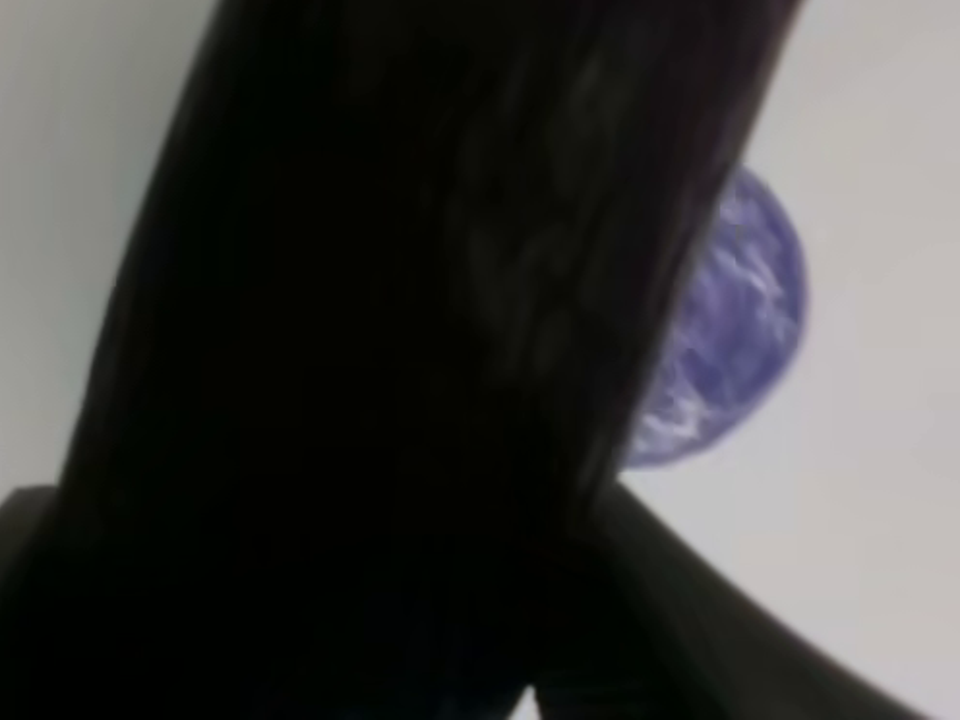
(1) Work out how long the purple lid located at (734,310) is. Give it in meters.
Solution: 0.048 meters.
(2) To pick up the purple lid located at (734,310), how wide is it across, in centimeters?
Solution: 2.3 centimeters.
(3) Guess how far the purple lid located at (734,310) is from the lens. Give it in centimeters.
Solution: 21.7 centimeters.
